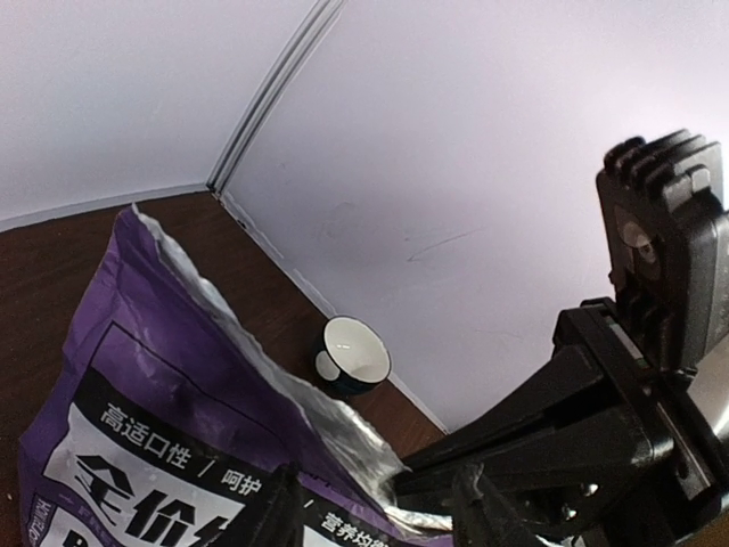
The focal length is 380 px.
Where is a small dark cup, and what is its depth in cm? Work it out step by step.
Pixel: (360, 358)
Edge pixels: (324, 331), (378, 385)
Size in pixels = √((378 − 324)² + (385 − 331)²) = 76 px
Actual size ≈ 10.1 cm
Distance = focal length × actual size ÷ size in pixels = 380 × 10.1 ÷ 76 = 50.5 cm
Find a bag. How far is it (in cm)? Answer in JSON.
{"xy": [168, 421], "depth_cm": 11.2}
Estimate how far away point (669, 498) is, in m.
0.083
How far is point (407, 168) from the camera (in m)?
0.574
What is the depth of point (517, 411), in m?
0.114
